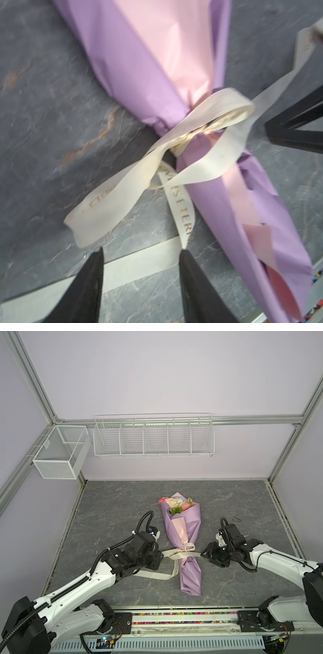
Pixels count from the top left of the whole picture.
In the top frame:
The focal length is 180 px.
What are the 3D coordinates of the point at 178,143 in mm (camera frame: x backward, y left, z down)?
(-202, -17, -19)

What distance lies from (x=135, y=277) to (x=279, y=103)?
31.6cm

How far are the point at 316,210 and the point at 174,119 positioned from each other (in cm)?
26.9

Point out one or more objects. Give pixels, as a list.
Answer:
- ribbon [107,201]

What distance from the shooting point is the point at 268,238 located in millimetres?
159

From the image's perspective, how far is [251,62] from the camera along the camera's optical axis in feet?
1.000

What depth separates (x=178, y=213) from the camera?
0.215 meters

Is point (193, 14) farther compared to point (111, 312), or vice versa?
point (111, 312)

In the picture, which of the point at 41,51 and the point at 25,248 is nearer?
the point at 25,248

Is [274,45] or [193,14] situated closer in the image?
[193,14]

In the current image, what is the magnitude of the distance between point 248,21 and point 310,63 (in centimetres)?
13.6

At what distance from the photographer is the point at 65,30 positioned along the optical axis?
0.203 metres

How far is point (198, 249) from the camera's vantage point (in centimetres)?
22.9

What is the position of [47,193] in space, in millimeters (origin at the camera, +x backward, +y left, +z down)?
(-175, 119, 31)

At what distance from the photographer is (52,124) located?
18.5 centimetres

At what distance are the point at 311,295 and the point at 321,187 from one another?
0.146 metres

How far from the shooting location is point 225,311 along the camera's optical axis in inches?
2.25

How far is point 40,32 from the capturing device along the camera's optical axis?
19.2 centimetres
